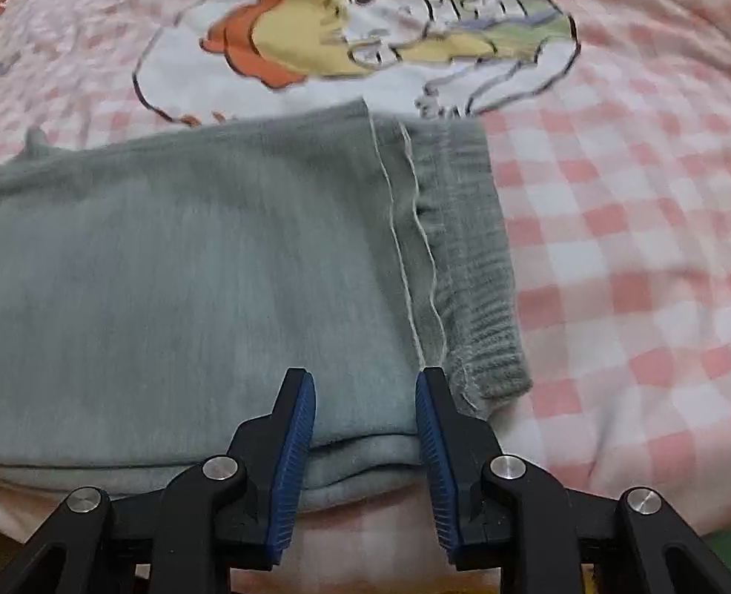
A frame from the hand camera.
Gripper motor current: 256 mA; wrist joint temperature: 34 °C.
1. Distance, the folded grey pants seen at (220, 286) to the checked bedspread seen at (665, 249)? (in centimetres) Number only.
17.6
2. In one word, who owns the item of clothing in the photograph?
Unknown
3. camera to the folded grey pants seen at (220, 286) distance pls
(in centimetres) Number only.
16.4
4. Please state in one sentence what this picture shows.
A folded grey garment lies on pink and white checked fabric, with two black gripper fingers with blue inner surfaces in the foreground.
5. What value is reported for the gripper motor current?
The gripper motor current is reported as 256 mA.
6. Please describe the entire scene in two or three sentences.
A grey garment with a gathered band and pale stitching at one end lies folded on a pink and white checked cloth. Part of a cartoon-style print in orange, yellow and white appears on the cloth behind it. Two black gripper fingers with ridged blue inner surfaces extend into the view from the bottom.
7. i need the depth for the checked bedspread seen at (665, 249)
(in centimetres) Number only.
15.6
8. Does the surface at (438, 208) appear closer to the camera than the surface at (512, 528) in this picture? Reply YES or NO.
NO
